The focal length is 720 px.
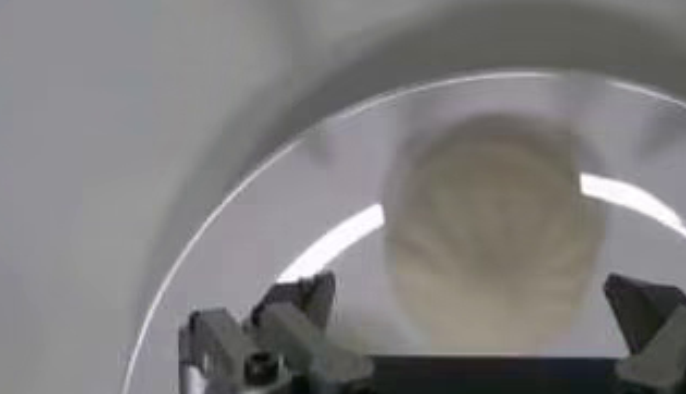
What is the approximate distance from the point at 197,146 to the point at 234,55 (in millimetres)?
40

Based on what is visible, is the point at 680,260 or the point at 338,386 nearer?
the point at 338,386

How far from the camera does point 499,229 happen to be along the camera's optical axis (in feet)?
0.890

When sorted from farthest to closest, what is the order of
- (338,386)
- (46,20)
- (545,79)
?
(46,20), (545,79), (338,386)

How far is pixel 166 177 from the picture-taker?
0.303 metres

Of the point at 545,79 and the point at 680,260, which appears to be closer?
the point at 545,79

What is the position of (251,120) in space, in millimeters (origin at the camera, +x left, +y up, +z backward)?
(36, 31, -294)

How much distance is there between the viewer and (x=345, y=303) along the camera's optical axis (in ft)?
0.961

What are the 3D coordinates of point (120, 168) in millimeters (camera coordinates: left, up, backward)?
(89, 12, -305)

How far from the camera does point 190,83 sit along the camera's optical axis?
29.4 cm

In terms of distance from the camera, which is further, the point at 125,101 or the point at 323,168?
the point at 125,101

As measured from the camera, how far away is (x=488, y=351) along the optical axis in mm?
285

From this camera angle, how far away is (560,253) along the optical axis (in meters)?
0.272

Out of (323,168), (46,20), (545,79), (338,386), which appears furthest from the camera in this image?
(46,20)

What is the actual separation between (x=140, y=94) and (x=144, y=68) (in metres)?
0.011

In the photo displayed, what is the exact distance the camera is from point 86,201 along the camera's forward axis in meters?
0.310

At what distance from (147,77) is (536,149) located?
0.158 m

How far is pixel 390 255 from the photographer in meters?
0.285

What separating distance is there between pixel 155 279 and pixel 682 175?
215mm

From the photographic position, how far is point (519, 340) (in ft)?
0.927

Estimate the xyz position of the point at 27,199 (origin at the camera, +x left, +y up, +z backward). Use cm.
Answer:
(12.8, 0.0, -31.3)

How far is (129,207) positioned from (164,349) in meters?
0.060

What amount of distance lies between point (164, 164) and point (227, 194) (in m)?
0.044
